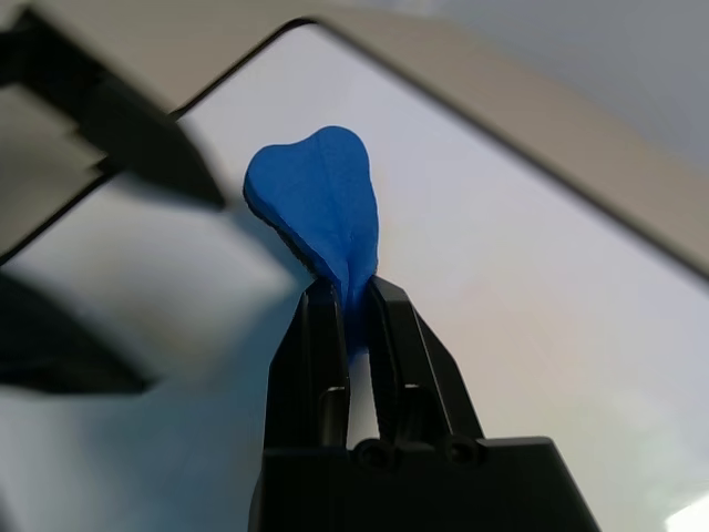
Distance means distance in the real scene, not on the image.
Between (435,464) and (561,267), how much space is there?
15.6 centimetres

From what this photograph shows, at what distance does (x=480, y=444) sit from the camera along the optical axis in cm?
7.3

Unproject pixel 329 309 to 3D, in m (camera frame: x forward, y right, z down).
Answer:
(0.111, -0.005, 0.011)

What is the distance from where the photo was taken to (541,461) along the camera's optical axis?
0.228 ft

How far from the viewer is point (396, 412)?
3.45 inches

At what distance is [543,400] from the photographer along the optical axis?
17.0cm

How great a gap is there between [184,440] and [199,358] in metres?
0.032

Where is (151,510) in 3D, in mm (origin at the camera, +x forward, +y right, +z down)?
(154, -70, 87)

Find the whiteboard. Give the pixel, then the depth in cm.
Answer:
(531,277), 19.4 cm

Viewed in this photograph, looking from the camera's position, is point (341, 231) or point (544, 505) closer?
point (544, 505)

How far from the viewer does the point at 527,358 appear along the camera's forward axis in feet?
0.582

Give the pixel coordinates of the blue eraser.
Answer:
(318, 202)

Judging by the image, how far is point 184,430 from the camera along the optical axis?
0.545 feet

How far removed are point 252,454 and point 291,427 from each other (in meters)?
0.098

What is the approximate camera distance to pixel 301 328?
0.102 meters

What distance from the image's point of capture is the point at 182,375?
17.6 cm

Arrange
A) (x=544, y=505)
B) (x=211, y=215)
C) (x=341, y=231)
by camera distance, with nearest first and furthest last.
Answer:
1. (x=544, y=505)
2. (x=341, y=231)
3. (x=211, y=215)

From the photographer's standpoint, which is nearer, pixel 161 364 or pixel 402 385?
pixel 402 385

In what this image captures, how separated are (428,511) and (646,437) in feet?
0.485
